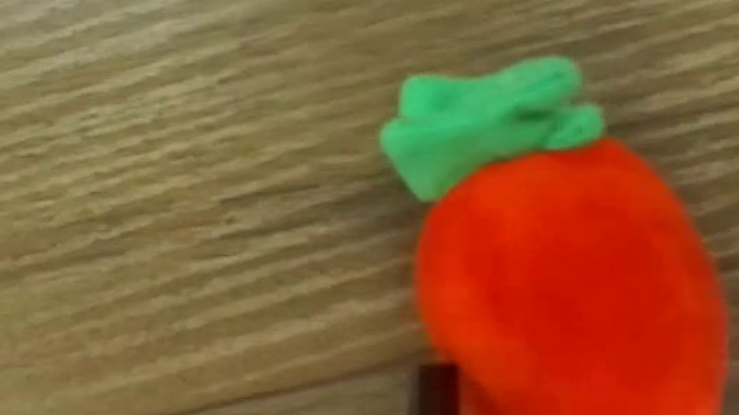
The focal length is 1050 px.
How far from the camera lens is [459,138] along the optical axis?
17.4 cm

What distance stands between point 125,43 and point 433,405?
8.9cm

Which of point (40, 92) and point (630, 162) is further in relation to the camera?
point (40, 92)

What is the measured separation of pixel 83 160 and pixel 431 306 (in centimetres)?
7.0

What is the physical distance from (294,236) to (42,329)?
0.169 feet

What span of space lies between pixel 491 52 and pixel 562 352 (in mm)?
56

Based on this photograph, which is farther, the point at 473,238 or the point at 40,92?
the point at 40,92

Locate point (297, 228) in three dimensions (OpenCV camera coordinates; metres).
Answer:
(-0.013, 0.004, 0.195)

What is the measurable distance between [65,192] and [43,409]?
0.141ft

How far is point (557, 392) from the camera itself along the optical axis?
0.163 m

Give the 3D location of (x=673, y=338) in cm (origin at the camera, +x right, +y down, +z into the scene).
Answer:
(4.9, 2.1, 16.3)

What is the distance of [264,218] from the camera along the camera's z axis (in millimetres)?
196

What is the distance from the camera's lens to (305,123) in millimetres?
192

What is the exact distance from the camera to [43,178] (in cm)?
19.9

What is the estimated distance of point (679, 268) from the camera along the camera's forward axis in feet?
0.541

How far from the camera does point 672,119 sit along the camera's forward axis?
18.5cm

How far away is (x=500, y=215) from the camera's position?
167mm

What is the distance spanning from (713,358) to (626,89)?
0.050 metres

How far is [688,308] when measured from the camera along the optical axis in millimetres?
164

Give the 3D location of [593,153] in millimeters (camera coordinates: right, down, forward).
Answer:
(37, -9, 172)
